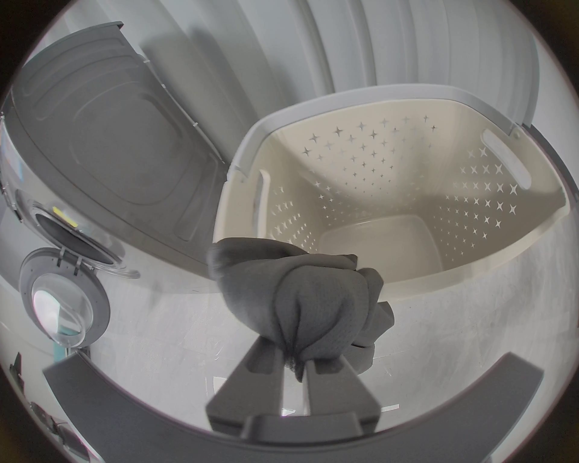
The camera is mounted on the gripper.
Relative to the camera, the point at (222, 110) is deeper than the point at (166, 134) by 22.2 cm.
The camera is separated from the point at (154, 255) by 22.9 cm.
The segment joining the point at (154, 255) and the point at (169, 282) has a length of 25.4 cm.
The point at (169, 282) is at a depth of 40.8 cm.
From where the picture was taken, the point at (378, 182) is about 31.5 cm away.
